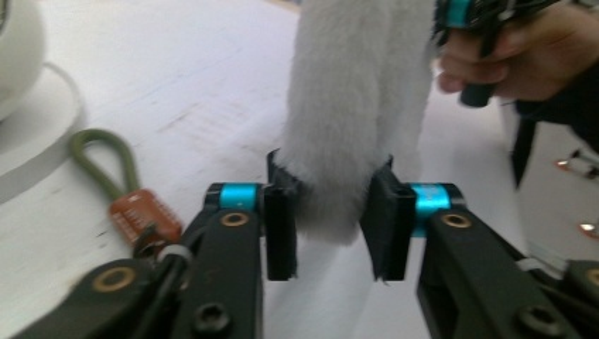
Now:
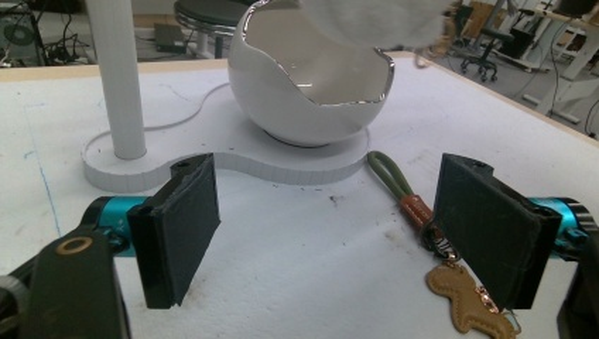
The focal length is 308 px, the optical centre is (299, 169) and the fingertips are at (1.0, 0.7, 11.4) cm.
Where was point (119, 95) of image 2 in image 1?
out of view
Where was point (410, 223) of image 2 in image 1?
[126, 243]
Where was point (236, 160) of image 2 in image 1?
out of view
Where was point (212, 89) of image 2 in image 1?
out of view
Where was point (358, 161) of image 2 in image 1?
[39, 157]
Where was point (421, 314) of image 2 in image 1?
out of view
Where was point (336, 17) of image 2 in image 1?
out of view
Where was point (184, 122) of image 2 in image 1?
out of view
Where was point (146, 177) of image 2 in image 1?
out of view
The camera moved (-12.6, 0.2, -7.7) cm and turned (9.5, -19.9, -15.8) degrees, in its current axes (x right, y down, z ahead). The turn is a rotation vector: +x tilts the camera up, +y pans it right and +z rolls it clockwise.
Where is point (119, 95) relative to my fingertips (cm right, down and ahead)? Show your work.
Same point in image 1: out of view, so can't triangulate
Depth ≈ 18.5 cm
Right of the camera ≈ -11.0 cm
Down from the camera ≈ -4.5 cm
From the fingertips = (right, down, depth) - fingertips = (-11.0, -4.5, 18.5) - (1.0, 0.7, 11.4) = (-12.0, -5.2, 7.1) cm
Between the fingers? no
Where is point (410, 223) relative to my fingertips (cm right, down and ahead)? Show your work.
Same point in image 1: (126, 243)
Lens distortion: small
Without the rotation = (126, 243) rotated by (-9.5, 19.9, 15.8) degrees = (225, 253)
Parallax in x = 225 - 410 = -185 px
Pixels from centre = 225 - 299 = -74 px
Depth = (focal length * move right - pixels from centre * move ahead) / parallax = (308 * (-12.6) - (-74) * (-7.7)) / (-185) = (-3880.8 - 569.8) / (-185) = -4450.6 / (-185) = 24.1 cm
Right of the camera = (x - centre x) * depth / focal length = (410 - 299) * 24.1 / 308 = 8.7 cm
Down from the camera = (y - centre y) * depth / focal length = (223 - 169) * 24.1 / 308 = 4.2 cm
From the fingertips = (right, down, depth) - fingertips = (8.7, 4.2, 24.1) - (1.0, 0.7, 11.4) = (7.7, 3.5, 12.7) cm
Between the fingers? no
